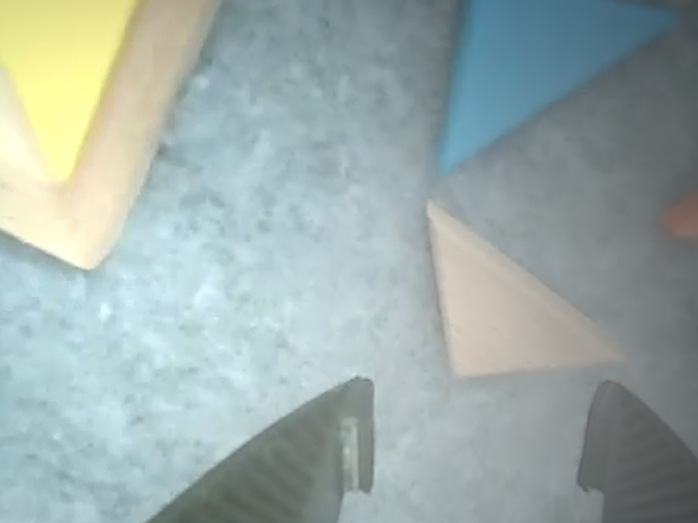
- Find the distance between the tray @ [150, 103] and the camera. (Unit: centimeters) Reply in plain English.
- Estimated at 12.4 cm.
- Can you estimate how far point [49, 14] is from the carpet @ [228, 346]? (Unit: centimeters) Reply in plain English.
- Around 6.8 cm.
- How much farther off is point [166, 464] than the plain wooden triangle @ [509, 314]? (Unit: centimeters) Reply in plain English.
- Point [166, 464] is farther by 3.1 cm.
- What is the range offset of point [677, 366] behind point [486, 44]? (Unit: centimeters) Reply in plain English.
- My estimate is 2.6 cm.
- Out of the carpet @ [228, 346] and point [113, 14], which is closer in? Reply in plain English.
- The nearer one is point [113, 14].
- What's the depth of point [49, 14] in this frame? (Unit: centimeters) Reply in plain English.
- Its depth is about 11.9 cm.
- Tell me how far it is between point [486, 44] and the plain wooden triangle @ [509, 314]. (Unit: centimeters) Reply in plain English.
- approx 4.9 cm
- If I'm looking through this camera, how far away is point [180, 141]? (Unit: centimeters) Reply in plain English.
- It's roughly 13.4 cm from the lens.
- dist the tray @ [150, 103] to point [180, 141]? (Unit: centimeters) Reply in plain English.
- Roughly 1.1 cm.
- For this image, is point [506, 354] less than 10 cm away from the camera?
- no
